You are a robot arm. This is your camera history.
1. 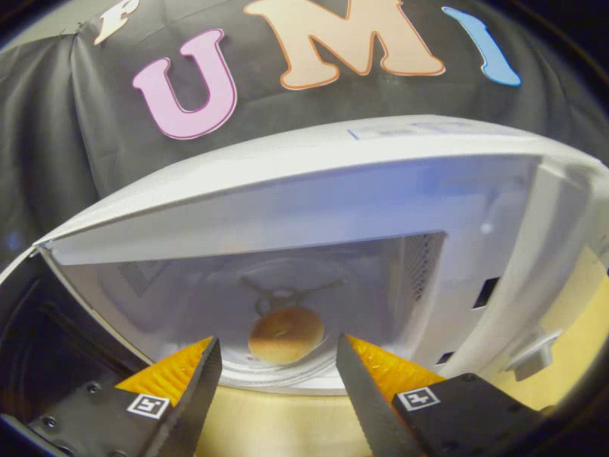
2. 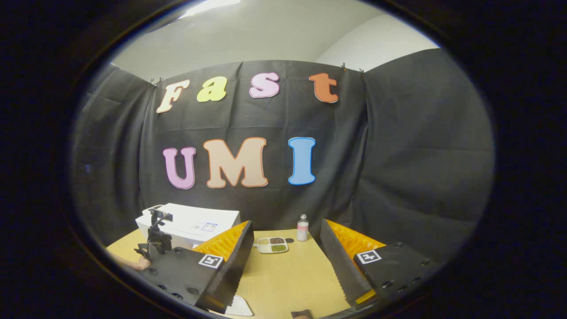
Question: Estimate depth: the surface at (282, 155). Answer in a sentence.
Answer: It's 0.822 metres away.

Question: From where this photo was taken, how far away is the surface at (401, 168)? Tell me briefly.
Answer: 0.500 metres, roughly.

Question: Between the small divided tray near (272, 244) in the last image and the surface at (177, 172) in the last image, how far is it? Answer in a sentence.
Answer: My estimate is 0.760 metres.

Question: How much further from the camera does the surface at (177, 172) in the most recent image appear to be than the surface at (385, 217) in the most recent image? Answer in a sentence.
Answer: The gap is 0.192 metres.

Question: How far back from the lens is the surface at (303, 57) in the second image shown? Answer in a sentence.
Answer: It's roughly 1.763 metres from the lens.

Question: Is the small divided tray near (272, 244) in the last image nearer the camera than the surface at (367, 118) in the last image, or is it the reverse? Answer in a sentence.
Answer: The small divided tray near (272, 244) in the last image is the nearer one.

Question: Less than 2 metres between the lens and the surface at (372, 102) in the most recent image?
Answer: Yes.

